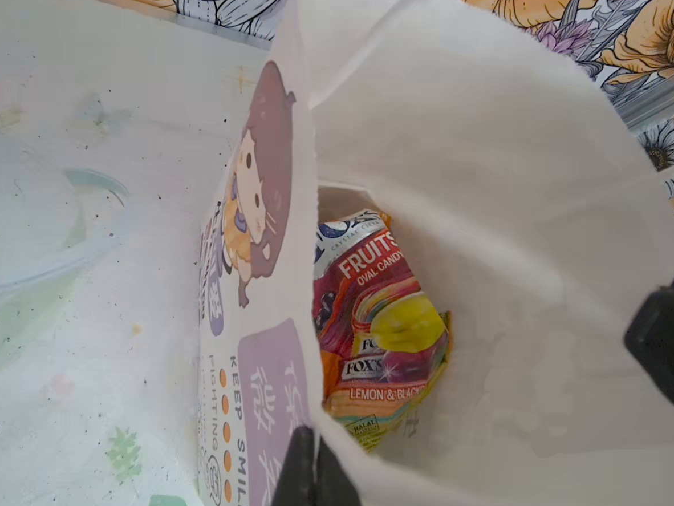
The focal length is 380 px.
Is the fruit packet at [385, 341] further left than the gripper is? No
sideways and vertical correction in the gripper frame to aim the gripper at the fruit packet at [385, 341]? Go 4.3cm right and 6.9cm down.
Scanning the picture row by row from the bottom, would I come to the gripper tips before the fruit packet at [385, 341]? Yes.
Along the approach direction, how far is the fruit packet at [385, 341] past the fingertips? Around 11.4cm forward.
